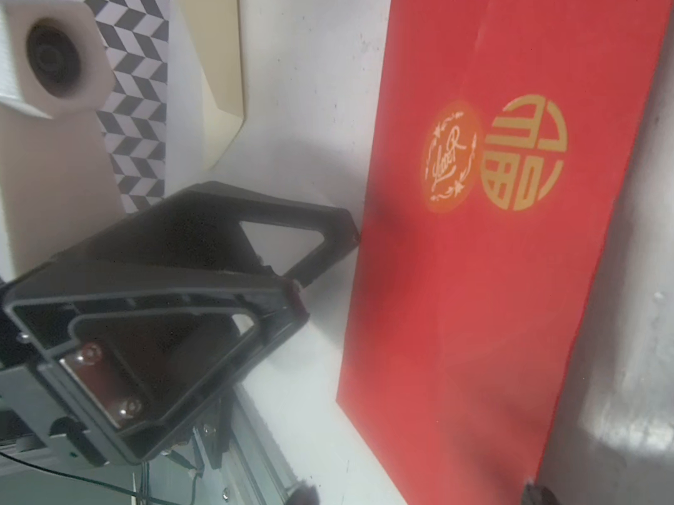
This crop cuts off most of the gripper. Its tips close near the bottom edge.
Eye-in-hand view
Is the gripper going to be short of the round orange seal @ 451,147 even after moving 1 inch in the direction it points? Reply YES or NO. YES
To get the tool pointing straight at the round orange seal @ 451,147, which way do I go and by how much? I need it in inches. I'd say 0.6 inches right and 2.4 inches up.
